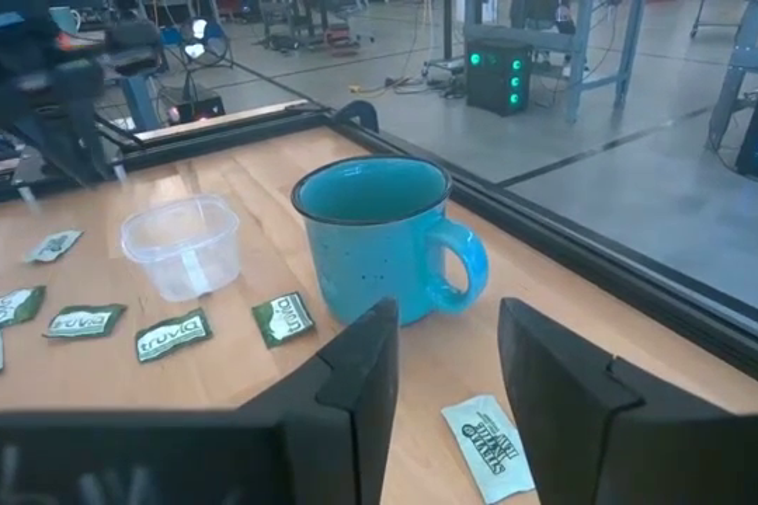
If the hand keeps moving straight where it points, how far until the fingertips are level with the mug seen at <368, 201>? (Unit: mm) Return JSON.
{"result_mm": 268}
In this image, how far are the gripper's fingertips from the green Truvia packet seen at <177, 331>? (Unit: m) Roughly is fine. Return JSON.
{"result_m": 0.30}
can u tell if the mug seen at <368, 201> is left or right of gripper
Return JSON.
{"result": "left"}
